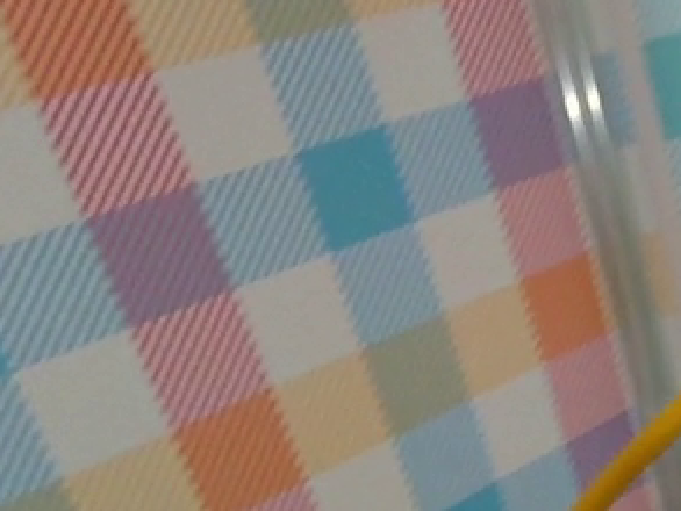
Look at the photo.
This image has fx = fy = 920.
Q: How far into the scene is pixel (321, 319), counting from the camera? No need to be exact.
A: 784 mm
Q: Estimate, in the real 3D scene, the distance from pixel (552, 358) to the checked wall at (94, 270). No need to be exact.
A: 429 mm
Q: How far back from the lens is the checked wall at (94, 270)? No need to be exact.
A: 716 mm
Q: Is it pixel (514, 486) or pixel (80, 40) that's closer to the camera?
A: Pixel (80, 40)
